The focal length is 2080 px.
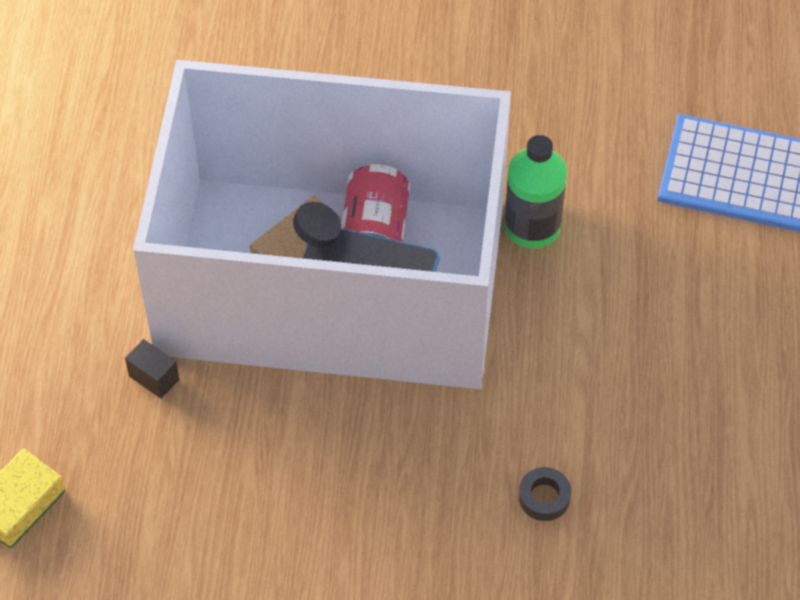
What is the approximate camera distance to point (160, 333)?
235.9 cm

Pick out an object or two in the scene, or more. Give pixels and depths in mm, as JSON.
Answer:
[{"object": "bottle", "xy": [535, 194], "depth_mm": 2387}, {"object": "block", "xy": [152, 368], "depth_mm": 2345}]

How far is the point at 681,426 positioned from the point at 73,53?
2.986ft

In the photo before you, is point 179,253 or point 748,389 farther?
point 748,389

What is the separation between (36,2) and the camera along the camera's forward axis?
2685mm

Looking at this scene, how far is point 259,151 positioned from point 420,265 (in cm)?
27.2

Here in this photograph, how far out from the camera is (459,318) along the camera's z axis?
7.395 feet

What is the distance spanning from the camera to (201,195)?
8.265 ft

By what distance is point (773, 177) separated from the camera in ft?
8.251

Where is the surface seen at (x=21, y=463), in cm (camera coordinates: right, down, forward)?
(-41.7, 18.0, 228.8)

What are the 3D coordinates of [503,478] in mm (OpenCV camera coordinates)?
(115, 199, 2318)

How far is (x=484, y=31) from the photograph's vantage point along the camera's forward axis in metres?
2.658

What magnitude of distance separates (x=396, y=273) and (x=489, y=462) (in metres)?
0.267

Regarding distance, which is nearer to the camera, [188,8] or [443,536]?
[443,536]

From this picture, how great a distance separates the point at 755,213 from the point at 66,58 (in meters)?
0.884

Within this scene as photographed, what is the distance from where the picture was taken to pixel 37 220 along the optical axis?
2.504m

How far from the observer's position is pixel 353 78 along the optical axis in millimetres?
2340

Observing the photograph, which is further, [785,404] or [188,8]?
[188,8]
